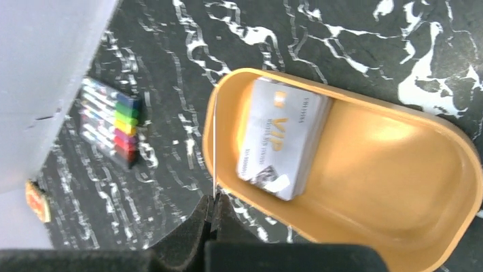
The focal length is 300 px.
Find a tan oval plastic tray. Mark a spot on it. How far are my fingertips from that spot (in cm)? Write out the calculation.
Where the fingertips would meet: pixel (214, 201), depth: about 14.9 cm
Tan oval plastic tray: pixel (390, 198), depth: about 20.7 cm
Forward = object depth - fingertip depth = 20.7 - 14.9 = 5.8 cm
Right of the fingertips: about 12.1 cm
Down from the fingertips: about 0.5 cm
Total distance = sqrt(forward^2 + right^2 + down^2) = sqrt(5.8^2 + 12.1^2 + 0.5^2) = 13.4 cm
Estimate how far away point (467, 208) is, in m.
0.155
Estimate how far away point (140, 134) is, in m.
0.400
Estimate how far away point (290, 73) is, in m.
0.242
